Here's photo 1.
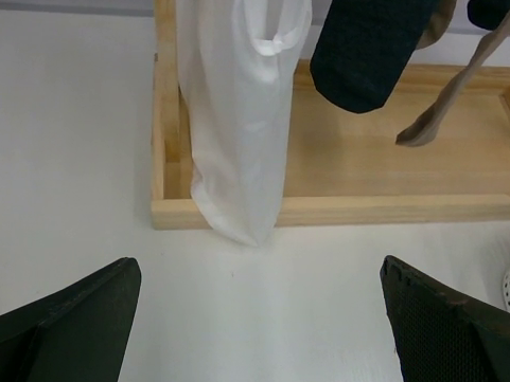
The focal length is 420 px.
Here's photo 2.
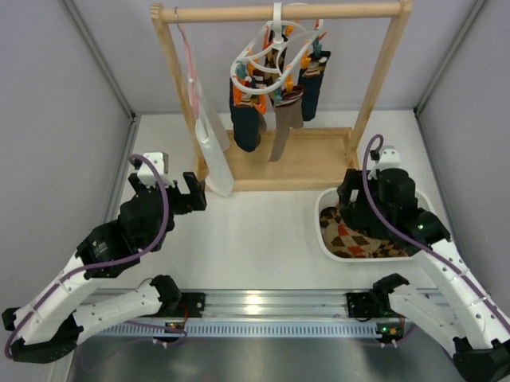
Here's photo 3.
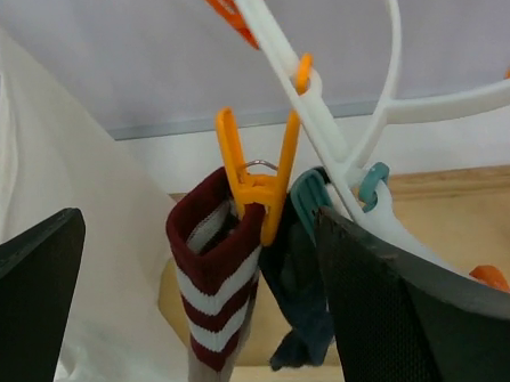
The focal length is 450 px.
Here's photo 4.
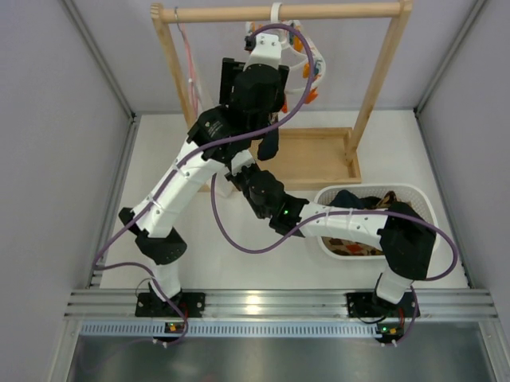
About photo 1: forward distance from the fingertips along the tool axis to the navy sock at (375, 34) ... 231 mm
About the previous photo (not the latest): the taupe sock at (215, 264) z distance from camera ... 148 mm
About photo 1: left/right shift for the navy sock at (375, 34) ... 91 mm right
